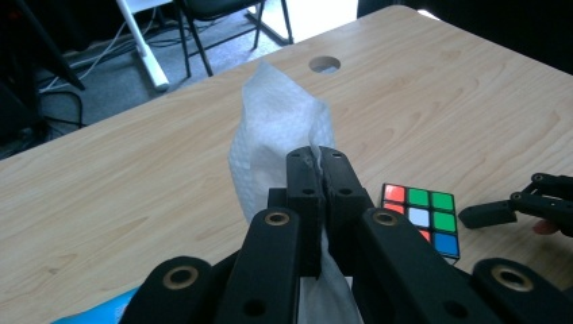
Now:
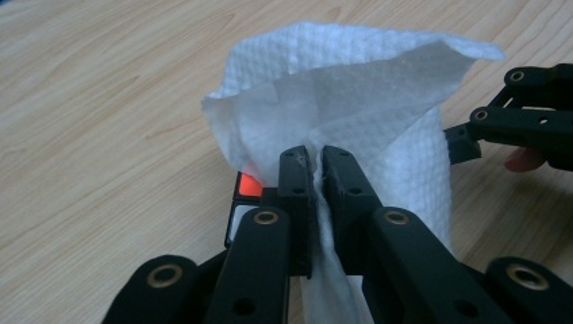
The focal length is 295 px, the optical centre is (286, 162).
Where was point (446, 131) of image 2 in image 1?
[494, 203]
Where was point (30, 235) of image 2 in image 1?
[229, 228]
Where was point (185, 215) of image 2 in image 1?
hidden
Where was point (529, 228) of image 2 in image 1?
[550, 273]
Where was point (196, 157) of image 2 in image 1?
hidden
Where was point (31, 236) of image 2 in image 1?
[230, 229]
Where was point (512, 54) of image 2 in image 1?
[542, 160]
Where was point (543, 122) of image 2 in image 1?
[553, 204]
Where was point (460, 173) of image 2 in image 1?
[503, 231]
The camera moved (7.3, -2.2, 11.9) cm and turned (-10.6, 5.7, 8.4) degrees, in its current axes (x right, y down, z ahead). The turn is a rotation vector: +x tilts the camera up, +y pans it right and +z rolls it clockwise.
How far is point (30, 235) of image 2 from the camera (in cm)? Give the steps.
Same point in image 1: (229, 228)
Lens distortion: small
Corrected for the turn = (229, 228) rotated by (10.6, -5.7, -8.4) degrees = (206, 183)
Parallax in x = 206 - 30 = 176 px
Pixels from centre = 206 - 286 = -80 px
Depth = (focal length * move right - pixels from centre * move ahead) / parallax = (295 * 7.3 - (-80) * 11.9) / 176 = (2153.5 - (-952)) / 176 = 3105.5 / 176 = 17.6 cm
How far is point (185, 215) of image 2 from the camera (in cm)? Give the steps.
Same point in image 1: hidden, so can't triangulate
Depth by eye ~ 17.2 cm
